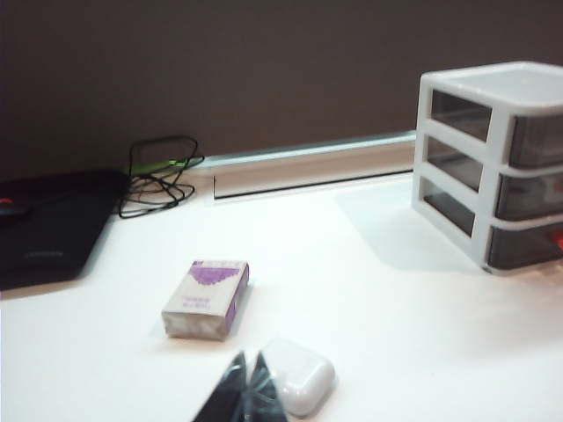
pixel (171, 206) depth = 22.5 inches
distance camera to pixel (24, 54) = 22.3 inches
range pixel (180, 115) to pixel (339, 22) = 11.2 inches
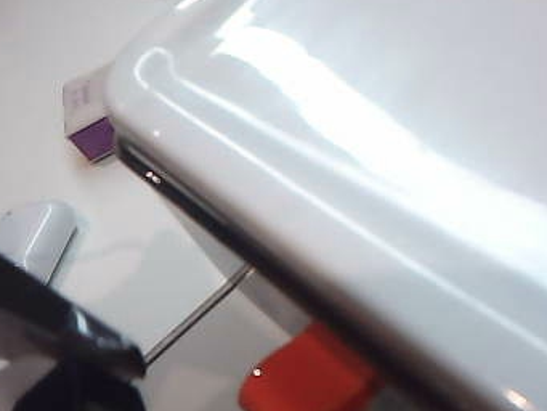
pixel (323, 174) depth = 3.7 inches
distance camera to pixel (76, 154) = 17.4 inches
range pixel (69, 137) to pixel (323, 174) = 13.4 inches
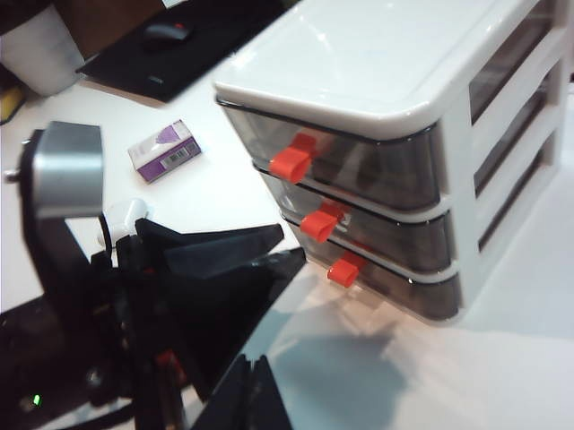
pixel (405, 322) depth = 10.3 inches
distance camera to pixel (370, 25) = 8.0 inches
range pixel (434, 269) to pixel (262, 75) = 5.2 inches
